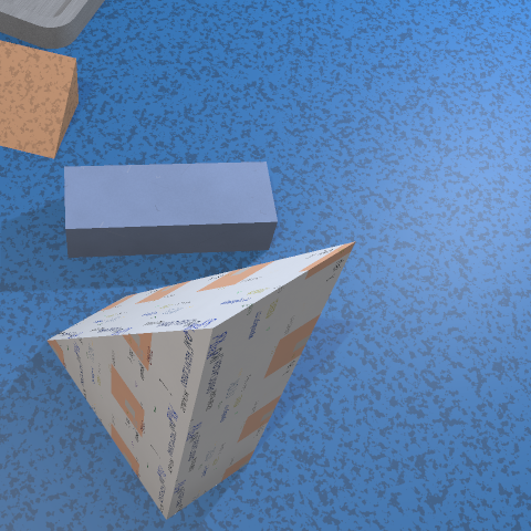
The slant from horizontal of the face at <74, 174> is 0°.
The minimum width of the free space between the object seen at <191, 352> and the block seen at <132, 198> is 2.3 centimetres.
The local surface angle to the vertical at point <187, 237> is 0°.
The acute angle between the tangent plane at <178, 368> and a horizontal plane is 90°.
